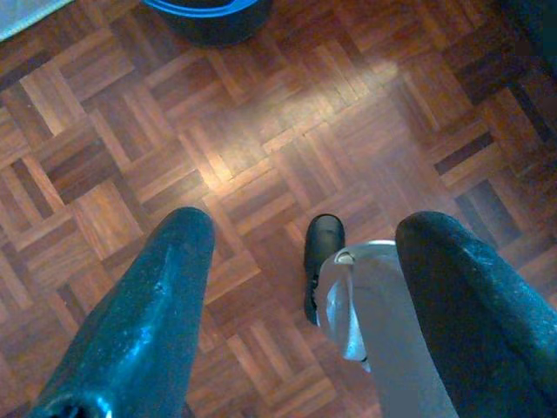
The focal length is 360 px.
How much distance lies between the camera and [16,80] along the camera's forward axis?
0.66 metres

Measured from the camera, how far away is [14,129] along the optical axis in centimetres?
66.1

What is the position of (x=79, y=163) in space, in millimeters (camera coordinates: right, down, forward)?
(-370, -89, 656)

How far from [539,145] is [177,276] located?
2.551ft

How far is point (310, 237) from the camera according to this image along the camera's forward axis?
2.062 ft

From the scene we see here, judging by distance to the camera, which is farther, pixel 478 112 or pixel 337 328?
pixel 478 112

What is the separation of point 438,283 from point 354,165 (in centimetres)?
58.2

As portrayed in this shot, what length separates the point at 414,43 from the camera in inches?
25.54

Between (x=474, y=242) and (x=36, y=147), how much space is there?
30.56 inches

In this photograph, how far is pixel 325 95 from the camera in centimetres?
64.7

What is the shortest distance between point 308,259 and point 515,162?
42.8 centimetres

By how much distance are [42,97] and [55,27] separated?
13.5cm

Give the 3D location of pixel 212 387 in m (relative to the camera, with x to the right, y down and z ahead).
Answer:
(-0.119, 0.329, 0.649)

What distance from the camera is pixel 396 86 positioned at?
0.65m

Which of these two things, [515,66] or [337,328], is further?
[515,66]

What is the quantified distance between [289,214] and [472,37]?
0.48 metres

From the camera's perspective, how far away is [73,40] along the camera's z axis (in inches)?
25.96

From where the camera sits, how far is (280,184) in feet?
2.11

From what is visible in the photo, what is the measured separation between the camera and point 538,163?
64.0 centimetres

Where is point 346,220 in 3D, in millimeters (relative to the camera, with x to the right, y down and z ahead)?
(128, 19, 643)

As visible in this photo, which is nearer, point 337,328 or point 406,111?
point 337,328
